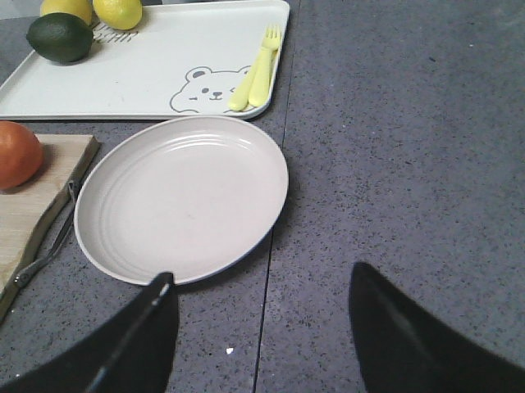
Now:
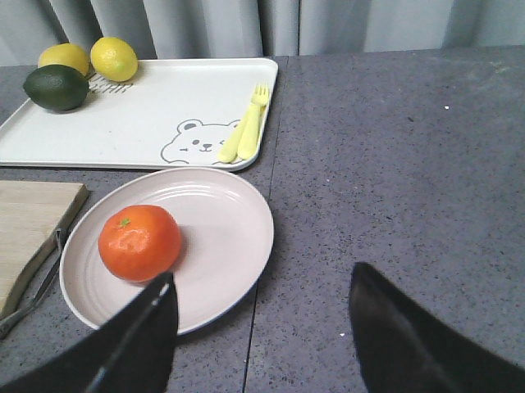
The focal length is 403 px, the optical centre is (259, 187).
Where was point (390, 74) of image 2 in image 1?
[411, 12]
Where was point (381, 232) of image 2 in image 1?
[399, 177]
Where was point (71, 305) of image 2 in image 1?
[88, 255]
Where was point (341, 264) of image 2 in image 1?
[358, 210]
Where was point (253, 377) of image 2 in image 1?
[270, 321]
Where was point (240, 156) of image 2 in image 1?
[252, 104]
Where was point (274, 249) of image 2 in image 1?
[288, 197]
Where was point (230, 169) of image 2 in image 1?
[241, 118]
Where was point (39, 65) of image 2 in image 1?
[41, 14]
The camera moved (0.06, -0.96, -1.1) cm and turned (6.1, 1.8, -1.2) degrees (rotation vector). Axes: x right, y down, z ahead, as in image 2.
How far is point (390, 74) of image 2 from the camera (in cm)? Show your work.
Same point in image 1: (411, 12)
Lens distortion: small
Corrected for the turn = (411, 12) rotated by (-6.1, -1.8, 1.2) degrees = (394, 65)
Disparity in y = 65 - 74 = -9 px, too small to triangulate
Estimated depth ≈ 60.1 cm
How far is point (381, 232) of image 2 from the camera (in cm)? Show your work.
Same point in image 1: (399, 177)
Lens distortion: small
Corrected for the turn = (399, 177) rotated by (-6.1, -1.8, 1.2) degrees = (385, 223)
Disparity in y = 223 - 232 = -9 px, too small to triangulate
Estimated depth ≈ 39.2 cm
